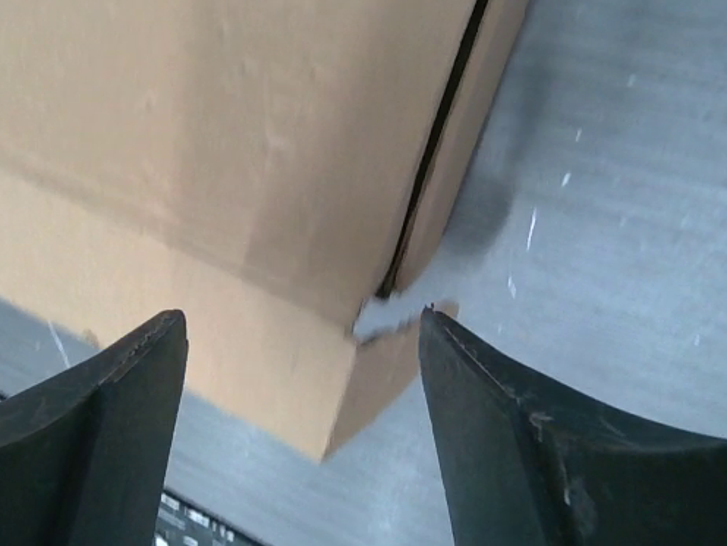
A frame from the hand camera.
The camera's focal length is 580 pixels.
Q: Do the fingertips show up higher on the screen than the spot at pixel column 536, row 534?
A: yes
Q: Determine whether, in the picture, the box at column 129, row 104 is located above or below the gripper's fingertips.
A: above
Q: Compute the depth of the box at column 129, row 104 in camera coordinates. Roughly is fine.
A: roughly 18 centimetres
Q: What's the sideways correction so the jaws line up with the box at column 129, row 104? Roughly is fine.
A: left 5 centimetres
